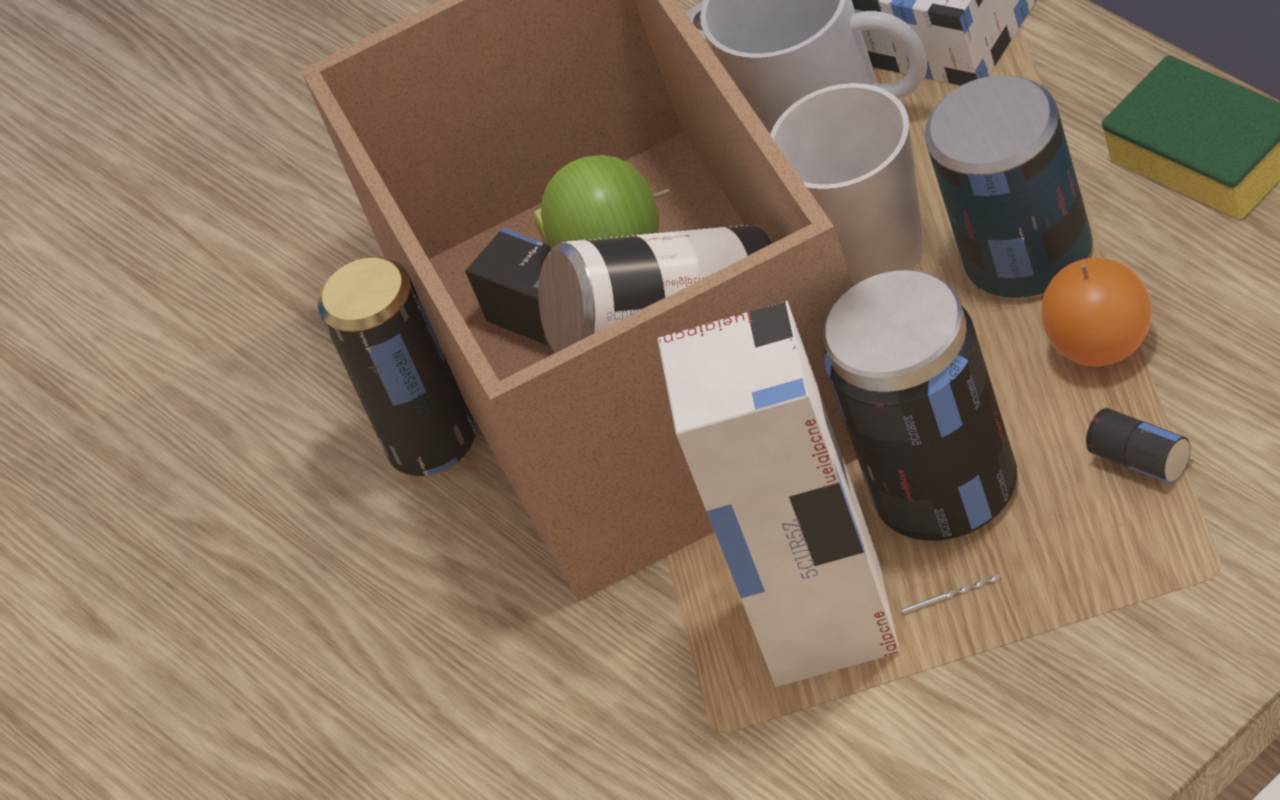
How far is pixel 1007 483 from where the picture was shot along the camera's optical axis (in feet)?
7.684

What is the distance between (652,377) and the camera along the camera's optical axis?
230.3cm

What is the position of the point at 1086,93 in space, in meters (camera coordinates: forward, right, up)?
(2.543, 0.258, 0.177)

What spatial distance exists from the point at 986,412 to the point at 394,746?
0.365 m

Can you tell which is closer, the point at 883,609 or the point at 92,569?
the point at 883,609

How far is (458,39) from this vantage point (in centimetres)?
249.3

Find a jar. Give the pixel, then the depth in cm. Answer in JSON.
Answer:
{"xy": [919, 405], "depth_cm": 226.4}

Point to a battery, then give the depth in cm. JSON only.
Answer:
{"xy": [1138, 445], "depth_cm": 232.7}

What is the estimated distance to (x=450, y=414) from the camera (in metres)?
2.454

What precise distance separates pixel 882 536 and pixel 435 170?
0.372 meters

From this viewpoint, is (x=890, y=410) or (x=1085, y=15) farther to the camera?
(x=1085, y=15)

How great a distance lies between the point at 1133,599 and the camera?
2291mm

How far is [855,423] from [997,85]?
232 mm

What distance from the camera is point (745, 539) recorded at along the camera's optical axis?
2.227 meters

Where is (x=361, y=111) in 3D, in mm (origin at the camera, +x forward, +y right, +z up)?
(2499, -158, 164)

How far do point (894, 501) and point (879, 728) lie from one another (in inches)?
5.00

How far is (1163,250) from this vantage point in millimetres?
2447

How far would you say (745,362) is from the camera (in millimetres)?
2183

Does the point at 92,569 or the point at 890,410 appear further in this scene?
the point at 92,569
